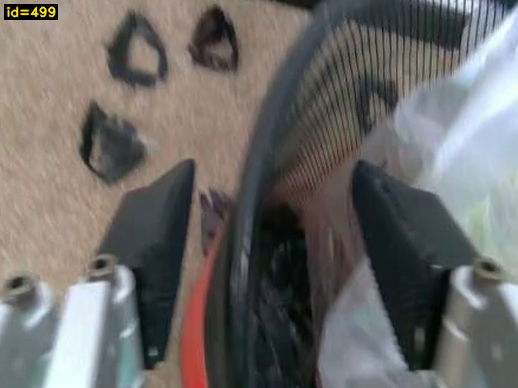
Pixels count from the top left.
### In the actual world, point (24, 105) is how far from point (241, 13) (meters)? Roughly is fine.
0.25

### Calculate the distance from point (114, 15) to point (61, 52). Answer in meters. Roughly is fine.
0.06

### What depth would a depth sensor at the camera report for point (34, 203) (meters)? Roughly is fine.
0.33

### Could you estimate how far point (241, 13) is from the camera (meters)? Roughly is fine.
0.45

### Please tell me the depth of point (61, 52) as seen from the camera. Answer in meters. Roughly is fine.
0.37

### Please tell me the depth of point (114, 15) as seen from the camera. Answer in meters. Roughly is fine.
0.40

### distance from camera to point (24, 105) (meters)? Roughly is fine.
0.35

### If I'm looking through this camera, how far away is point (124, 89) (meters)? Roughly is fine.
0.39

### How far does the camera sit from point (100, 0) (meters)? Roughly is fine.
0.40

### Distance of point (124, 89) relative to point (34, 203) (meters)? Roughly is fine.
0.12

